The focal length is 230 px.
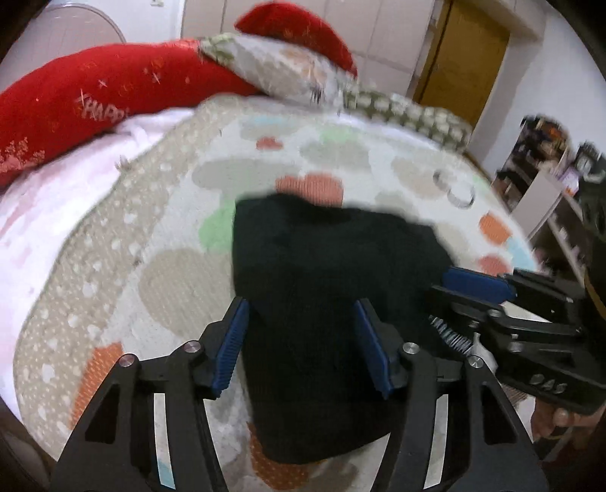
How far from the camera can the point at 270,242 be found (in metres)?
0.166

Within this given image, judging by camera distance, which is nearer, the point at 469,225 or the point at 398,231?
the point at 398,231

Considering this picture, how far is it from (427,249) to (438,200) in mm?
229

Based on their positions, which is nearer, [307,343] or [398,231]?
[307,343]

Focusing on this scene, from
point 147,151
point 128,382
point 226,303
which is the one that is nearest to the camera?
point 128,382

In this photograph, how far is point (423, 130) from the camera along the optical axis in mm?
560

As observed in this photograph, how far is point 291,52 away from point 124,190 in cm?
57.8

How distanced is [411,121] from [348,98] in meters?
0.198

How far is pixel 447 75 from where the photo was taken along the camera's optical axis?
1.750 metres

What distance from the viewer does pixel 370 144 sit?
0.432 meters

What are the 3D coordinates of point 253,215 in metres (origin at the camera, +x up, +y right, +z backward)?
(0.026, -0.037, -0.185)

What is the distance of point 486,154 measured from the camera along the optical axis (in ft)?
6.683

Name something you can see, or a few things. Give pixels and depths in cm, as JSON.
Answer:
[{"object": "black pants", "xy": [322, 265], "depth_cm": 15.7}, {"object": "heart-print bedspread", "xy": [170, 272], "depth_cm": 18.8}]

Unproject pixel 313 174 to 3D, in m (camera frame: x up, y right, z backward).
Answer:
(0.107, 0.020, -0.327)

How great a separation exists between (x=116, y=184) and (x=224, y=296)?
220 mm

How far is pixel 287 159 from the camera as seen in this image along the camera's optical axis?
34.1 centimetres

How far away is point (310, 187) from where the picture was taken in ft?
0.999

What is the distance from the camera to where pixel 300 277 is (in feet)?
0.490
